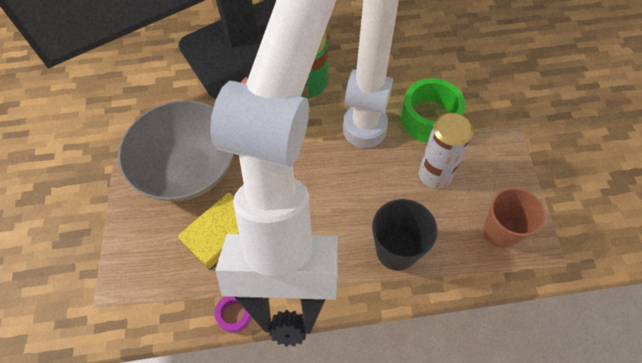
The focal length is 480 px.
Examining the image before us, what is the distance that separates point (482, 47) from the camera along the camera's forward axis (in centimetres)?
88.8

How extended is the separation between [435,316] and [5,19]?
1.385 meters

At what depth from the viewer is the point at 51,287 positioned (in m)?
0.690

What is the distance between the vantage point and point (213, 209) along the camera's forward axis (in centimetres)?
71.1

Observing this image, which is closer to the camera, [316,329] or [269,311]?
[269,311]

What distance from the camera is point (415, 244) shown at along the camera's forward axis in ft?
2.298

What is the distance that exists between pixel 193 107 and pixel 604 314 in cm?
146.3

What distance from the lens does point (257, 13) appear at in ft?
3.039

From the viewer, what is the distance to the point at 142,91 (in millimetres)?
854

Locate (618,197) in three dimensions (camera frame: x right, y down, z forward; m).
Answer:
(0.458, 0.025, 0.739)

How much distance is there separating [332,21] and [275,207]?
0.627m

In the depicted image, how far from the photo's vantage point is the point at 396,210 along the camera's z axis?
0.664 m

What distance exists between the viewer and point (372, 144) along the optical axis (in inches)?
30.62

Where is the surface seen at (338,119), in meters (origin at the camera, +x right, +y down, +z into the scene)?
(0.030, -0.105, 0.818)

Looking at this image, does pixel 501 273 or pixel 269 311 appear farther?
pixel 501 273

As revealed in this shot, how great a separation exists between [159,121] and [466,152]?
0.500m

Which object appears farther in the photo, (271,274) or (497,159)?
(497,159)

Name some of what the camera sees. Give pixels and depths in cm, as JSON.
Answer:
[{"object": "bowl", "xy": [172, 152], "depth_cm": 78.8}, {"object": "monitor", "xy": [117, 18], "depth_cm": 70.0}, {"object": "cup", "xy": [513, 217], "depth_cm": 70.9}, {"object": "gear", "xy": [288, 328], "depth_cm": 51.1}]
